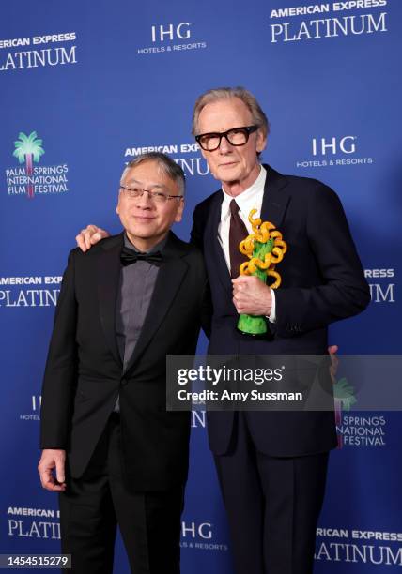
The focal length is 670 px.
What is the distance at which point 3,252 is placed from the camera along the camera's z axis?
3.24 m

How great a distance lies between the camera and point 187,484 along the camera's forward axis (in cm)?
307

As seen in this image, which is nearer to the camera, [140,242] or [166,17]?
[140,242]

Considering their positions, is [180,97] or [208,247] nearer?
[208,247]

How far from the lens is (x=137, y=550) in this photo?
194 centimetres

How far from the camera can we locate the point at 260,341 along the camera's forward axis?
1.83 metres

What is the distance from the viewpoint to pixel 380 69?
8.77 feet

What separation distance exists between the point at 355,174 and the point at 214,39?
2.77ft

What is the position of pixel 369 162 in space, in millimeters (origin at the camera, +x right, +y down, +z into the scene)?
(685, -506, 2729)

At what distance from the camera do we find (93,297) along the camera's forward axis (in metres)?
1.93

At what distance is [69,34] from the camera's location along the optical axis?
3119 mm

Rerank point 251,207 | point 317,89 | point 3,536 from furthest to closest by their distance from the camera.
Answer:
point 3,536, point 317,89, point 251,207

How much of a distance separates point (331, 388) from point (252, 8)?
5.70 ft

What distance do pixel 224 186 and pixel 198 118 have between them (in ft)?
0.67

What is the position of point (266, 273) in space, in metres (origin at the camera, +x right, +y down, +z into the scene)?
(0.17, -0.04, 1.75)

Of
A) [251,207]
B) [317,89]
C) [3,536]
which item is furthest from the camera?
[3,536]

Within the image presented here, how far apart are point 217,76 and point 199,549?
6.97ft

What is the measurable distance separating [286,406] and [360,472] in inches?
47.0

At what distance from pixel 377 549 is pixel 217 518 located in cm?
70

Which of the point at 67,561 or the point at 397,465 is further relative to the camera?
the point at 397,465

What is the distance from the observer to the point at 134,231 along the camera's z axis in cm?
190

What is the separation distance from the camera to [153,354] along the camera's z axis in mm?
1881

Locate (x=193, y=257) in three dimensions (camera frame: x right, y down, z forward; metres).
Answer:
(-0.02, -0.09, 1.99)
